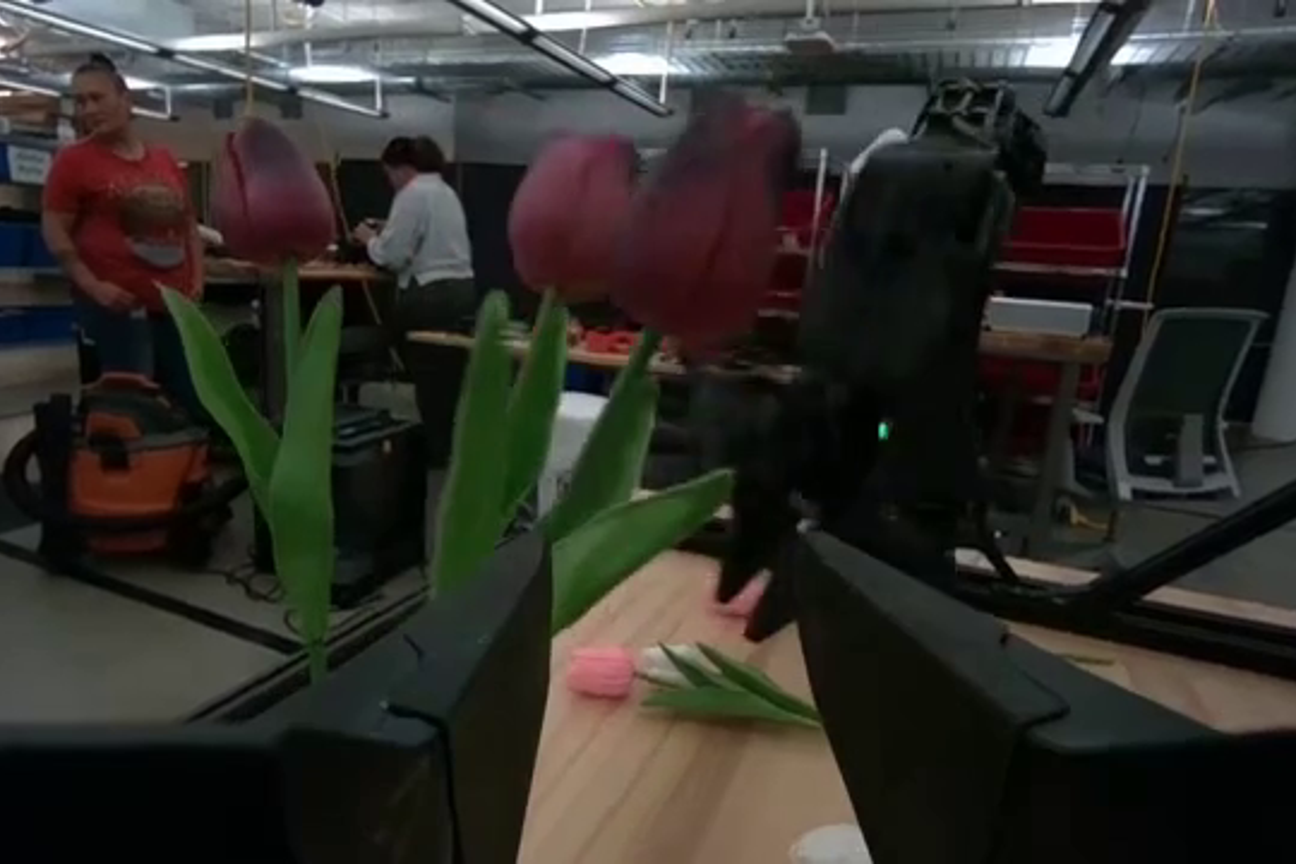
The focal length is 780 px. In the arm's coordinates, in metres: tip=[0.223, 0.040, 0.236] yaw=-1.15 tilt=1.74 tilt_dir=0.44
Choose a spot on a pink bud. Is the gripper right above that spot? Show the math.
Pink bud: pixel (270, 205)
Where the gripper would land: below the picture
Gap right in the picture ≈ -0.120 m
Gap up in the picture ≈ 0.135 m
Picture right, in the arm's axes = (cos(yaw), sin(yaw)) = (cos(-1.15), sin(-1.15)) = (0.408, -0.913)
Picture up, in the arm's axes = (-sin(yaw), cos(yaw)) = (0.913, 0.408)
Move = gap right × picture right + gap up × picture up = -0.120 × (0.408, -0.913) + 0.135 × (0.913, 0.408) = (0.074, 0.165) m
New position = tip + move = (0.223, 0.040) + (0.074, 0.165) = (0.297, 0.205) m
Distance to move = √(0.074² + 0.165²) = 0.181 m
Lined up (within 0.02 m)? 0.181 ≥ 0.02, so no
